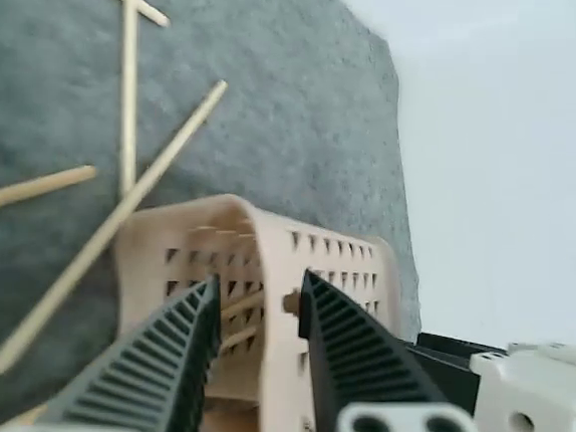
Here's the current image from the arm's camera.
The 3D distance between the point at x=457, y=280 and the wall seen at x=498, y=126 comes to 20.1 cm.
The 3D distance between the point at x=339, y=308 and the point at x=450, y=286 comes to 53.1 cm.
The 3D distance between the point at x=454, y=137 and the point at x=485, y=142 comes to 4.0 cm.
The 3D distance between the point at x=148, y=400 and the point at x=557, y=229 comes to 56.9 cm.
The point at x=485, y=142 sits 59.4 cm from the camera.
Of the point at x=339, y=308 and the point at x=457, y=280, the shallower in depth is the point at x=339, y=308.
Of the point at x=148, y=400 and the point at x=557, y=229, the lower depth value goes to the point at x=148, y=400.
The wall seen at x=498, y=126 lies at roughly 58.8 cm from the camera.
